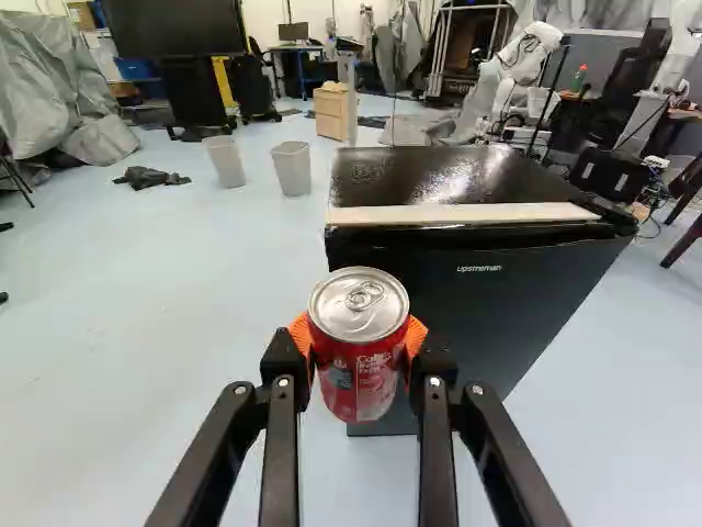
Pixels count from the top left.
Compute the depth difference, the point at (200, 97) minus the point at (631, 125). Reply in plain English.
The extra depth of the point at (200, 97) over the point at (631, 125) is 2.08 meters.

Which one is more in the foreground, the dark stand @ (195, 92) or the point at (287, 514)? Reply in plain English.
In the depth comparison of the dark stand @ (195, 92) and the point at (287, 514), the closer one is the point at (287, 514).

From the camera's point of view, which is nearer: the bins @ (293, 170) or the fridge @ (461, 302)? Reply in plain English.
Measured from the camera, the closer of the bins @ (293, 170) and the fridge @ (461, 302) is the fridge.

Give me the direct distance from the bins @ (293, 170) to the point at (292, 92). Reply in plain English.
The bins @ (293, 170) and the point at (292, 92) are 5.70 meters apart.

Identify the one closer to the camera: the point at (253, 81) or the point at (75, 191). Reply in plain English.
The nearer to the camera, of the point at (253, 81) and the point at (75, 191), is the point at (75, 191).

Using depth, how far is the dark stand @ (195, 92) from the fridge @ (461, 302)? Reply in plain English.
The vector from the dark stand @ (195, 92) to the fridge @ (461, 302) has a length of 4.57 meters.

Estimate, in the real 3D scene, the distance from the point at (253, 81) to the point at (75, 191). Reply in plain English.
The distance of the point at (253, 81) from the point at (75, 191) is about 2.99 meters.

